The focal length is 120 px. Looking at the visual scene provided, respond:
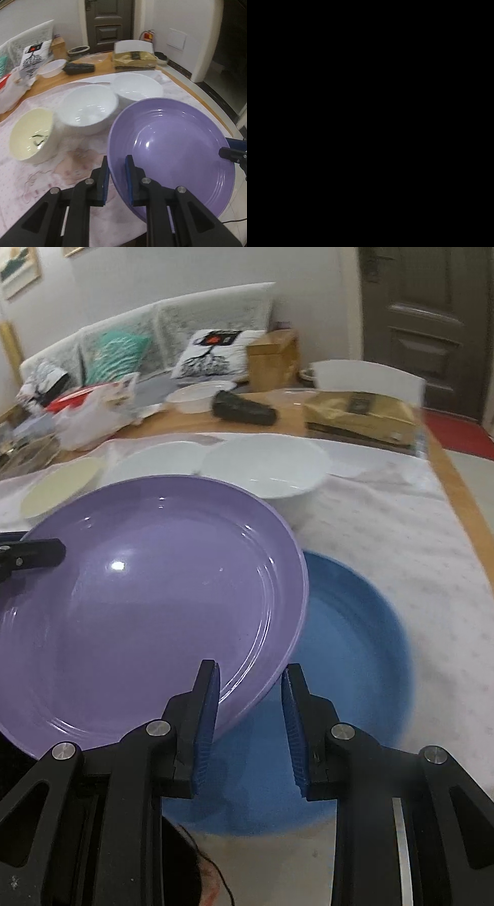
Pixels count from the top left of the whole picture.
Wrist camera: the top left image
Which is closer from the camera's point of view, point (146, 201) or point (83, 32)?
point (146, 201)

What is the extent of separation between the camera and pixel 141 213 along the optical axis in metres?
0.080

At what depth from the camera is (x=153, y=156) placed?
6.13 inches

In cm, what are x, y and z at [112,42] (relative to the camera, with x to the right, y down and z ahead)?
(-17.3, -145.6, 172.0)

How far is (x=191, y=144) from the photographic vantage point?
16.7cm

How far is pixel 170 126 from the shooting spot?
0.180 metres

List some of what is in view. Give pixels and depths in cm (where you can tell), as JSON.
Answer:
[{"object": "white bowl", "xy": [90, 110], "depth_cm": 27.3}, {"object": "plastic tub", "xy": [52, 68]}, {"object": "cream bowl", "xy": [31, 133], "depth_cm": 20.9}, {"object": "cardboard box", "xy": [135, 57], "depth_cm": 36.2}]

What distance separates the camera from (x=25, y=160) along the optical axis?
5.21 inches

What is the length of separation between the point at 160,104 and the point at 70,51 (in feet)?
4.877

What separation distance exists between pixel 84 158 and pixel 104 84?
0.796 ft

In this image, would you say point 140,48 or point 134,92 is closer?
point 134,92

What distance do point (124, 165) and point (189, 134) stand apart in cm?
12.4

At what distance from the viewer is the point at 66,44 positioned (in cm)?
121.8

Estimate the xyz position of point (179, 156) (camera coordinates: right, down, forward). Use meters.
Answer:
(0.085, 0.050, 0.157)

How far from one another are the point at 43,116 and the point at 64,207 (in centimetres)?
20.9

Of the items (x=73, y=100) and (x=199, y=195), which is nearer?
(x=199, y=195)

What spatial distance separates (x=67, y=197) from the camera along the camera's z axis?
0.061 metres

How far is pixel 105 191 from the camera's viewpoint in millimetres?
74
